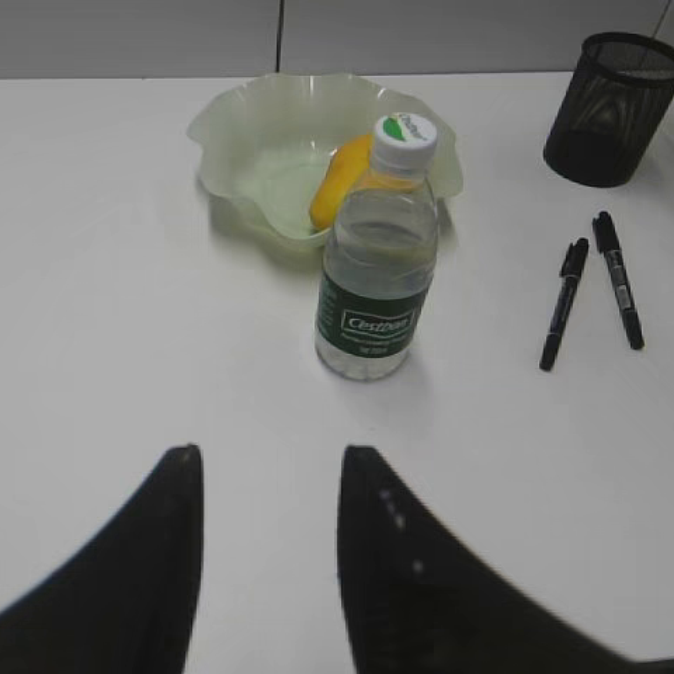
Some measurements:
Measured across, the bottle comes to 5.8 centimeters.
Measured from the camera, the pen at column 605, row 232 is 54.6 centimeters away.
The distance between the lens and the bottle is 36.6 centimeters.
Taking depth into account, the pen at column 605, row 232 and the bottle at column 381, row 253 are 27.7 centimeters apart.
